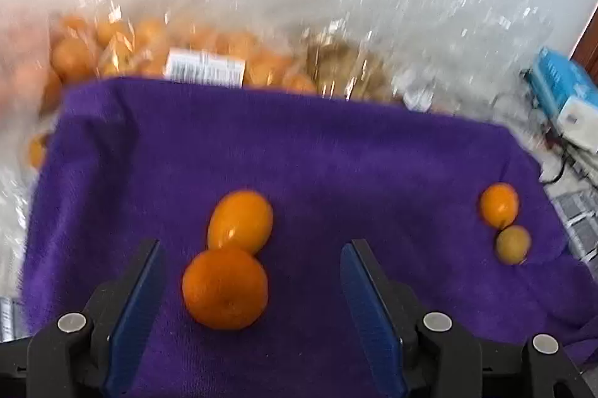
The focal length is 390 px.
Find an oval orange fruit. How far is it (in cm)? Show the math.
Location: (240, 221)
Endpoints: (210, 218), (272, 225)
Apparent size = √((272 − 210)² + (225 − 218)²) = 62 px
Physical size ≈ 3.2 cm
Distance = focal length × physical size ÷ apparent size = 390 × 3.2 ÷ 62 = 20.1 cm
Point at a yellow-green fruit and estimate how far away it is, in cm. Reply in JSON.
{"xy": [513, 244], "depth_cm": 22.1}
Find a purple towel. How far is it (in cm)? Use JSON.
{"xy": [324, 152], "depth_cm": 27.3}
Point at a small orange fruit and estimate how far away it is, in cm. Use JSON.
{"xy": [499, 203], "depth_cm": 24.1}
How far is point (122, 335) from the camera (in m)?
0.072
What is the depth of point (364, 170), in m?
0.271
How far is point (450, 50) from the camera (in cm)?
34.0
